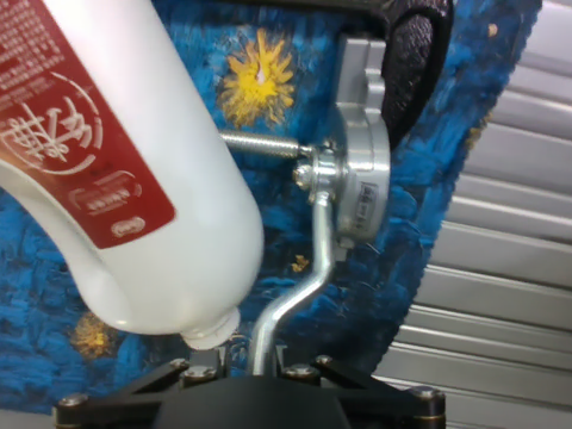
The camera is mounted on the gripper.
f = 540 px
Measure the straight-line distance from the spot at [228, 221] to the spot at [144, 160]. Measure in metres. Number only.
0.053
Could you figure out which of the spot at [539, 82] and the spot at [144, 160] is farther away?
spot at [539, 82]
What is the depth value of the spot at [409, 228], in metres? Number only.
0.389
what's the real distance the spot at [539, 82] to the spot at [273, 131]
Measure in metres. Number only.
0.169
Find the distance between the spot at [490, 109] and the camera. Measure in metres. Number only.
0.350
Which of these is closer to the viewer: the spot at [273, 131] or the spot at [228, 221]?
spot at [228, 221]
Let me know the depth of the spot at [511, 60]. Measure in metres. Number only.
0.336
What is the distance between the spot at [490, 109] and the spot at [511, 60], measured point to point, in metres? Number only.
0.031
